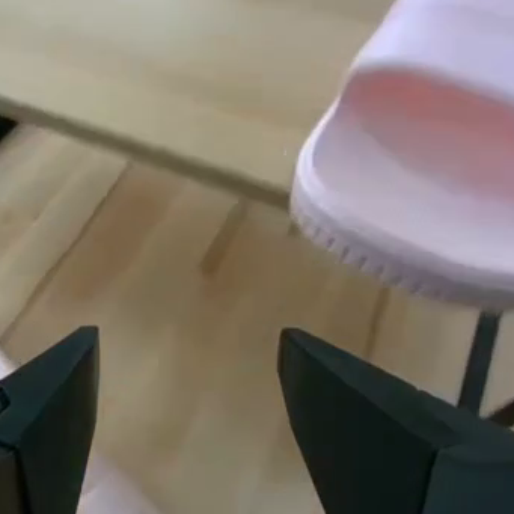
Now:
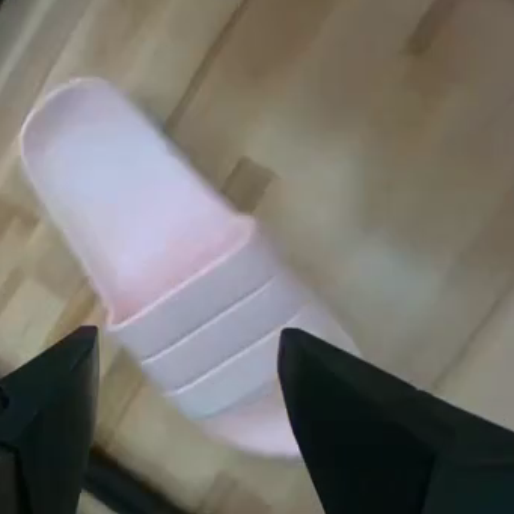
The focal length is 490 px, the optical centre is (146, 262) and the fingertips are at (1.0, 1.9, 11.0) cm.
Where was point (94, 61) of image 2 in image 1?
out of view
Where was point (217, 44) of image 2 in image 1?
[50, 274]
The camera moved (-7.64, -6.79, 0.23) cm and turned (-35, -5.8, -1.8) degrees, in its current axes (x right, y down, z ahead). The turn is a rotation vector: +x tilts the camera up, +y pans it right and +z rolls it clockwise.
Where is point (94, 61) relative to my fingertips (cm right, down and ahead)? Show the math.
In image 1: out of view, so can't triangulate
Depth ≈ 31.7 cm
Right of the camera = (x - centre x) · depth / focal length = (94 - 146) · 31.7 / 490 = -3.4 cm
Down from the camera = (y - centre y) · depth / focal length = (61 - 262) · 31.7 / 490 = -13.0 cm
Offset = (right, down, depth) - fingertips = (-3.4, -13.0, 31.7) - (1.0, 1.9, 11.0) = (-4.4, -14.9, 20.7) cm
If I closed now, would that point be between the fingertips? no
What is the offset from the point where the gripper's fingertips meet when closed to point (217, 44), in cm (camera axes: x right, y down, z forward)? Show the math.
In image 1: (50, 274)
Lens distortion: small
With the camera's turn undone = (50, 274) rotated by (35, 5.8, 1.8) degrees = (93, -64)
Shift in x = 93 - 217 = -124 px
Pixels from centre = 93 - 146 = -53 px
Depth = (focal length · move right - pixels from centre · move ahead) / shift = (490 · (-7.64) - (-53) · 0.23) / (-124) = (-3743.6 - (-12.19)) / (-124) = -3731.41 / (-124) = 30.1 cm
Right of the camera = (x - centre x) · depth / focal length = (217 - 146) · 30.1 / 490 = 4.4 cm
Down from the camera = (y - centre y) · depth / focal length = (44 - 262) · 30.1 / 490 = -13.4 cm
Offset = (right, down, depth) - fingertips = (4.4, -13.4, 30.1) - (1.0, 1.9, 11.0) = (3.4, -15.3, 19.1) cm
If I closed now, would that point be between the fingertips? no
